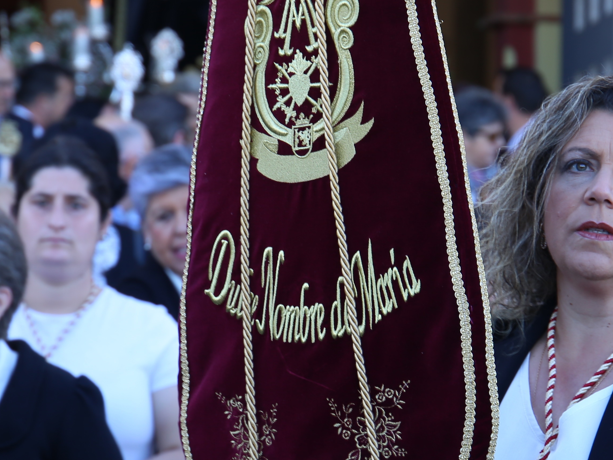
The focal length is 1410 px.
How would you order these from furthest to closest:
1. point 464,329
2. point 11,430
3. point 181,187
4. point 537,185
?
point 181,187
point 11,430
point 537,185
point 464,329

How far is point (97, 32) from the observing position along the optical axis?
9.00 m

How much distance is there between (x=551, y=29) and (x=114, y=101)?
419 cm

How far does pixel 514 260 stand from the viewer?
95.5 inches

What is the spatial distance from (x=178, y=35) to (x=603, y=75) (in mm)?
8556

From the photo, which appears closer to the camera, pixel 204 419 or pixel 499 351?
pixel 204 419

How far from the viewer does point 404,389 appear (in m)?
1.78

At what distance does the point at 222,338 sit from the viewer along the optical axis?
1954 millimetres

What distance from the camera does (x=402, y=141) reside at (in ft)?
5.80

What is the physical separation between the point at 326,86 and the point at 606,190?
1.91ft

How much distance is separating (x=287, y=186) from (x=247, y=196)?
0.08 meters

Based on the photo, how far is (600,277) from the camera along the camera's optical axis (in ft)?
7.19

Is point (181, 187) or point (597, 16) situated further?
point (597, 16)

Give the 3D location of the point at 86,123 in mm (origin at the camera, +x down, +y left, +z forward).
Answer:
(-375, 767, 4994)

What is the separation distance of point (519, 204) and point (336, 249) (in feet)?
2.22

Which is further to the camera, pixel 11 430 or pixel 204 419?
pixel 11 430

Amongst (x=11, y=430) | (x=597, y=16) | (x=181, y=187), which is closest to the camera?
(x=11, y=430)

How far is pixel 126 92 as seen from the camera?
7.02 m

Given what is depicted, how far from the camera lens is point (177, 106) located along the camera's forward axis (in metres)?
6.45

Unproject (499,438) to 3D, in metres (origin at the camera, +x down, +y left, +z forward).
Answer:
(0.33, -0.30, 2.22)

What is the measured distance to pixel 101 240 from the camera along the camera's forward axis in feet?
13.7

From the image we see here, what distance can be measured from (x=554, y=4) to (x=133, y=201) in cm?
744

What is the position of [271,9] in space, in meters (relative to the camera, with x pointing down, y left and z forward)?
(-0.29, 0.05, 1.89)
